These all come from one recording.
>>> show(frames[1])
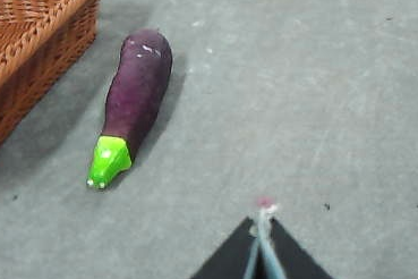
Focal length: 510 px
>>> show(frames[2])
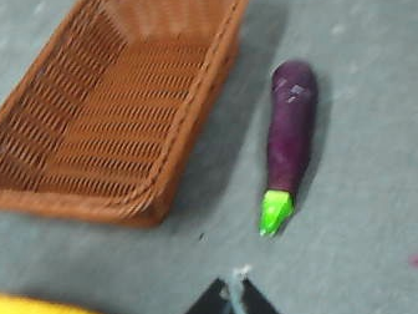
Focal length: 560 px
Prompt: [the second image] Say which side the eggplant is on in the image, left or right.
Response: Right

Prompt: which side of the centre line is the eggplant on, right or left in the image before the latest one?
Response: Left

